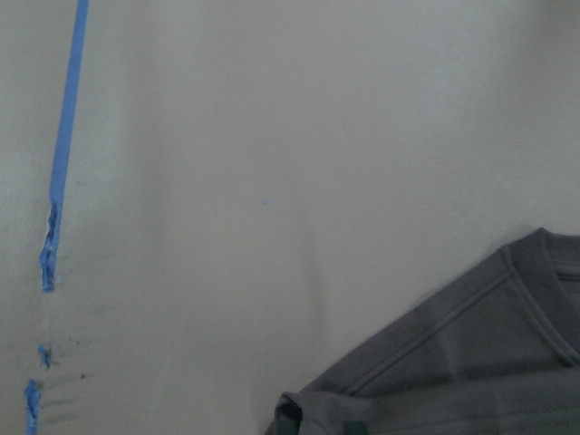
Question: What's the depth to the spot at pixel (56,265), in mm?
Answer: 245 millimetres.

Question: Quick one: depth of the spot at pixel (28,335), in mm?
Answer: 231 millimetres.

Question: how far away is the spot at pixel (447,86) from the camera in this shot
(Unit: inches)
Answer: 10.3 inches.

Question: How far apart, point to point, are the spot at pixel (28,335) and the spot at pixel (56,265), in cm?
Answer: 4.1 centimetres.

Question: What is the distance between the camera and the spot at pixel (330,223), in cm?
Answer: 23.8 centimetres.

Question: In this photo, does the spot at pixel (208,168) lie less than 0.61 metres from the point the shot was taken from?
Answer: Yep.

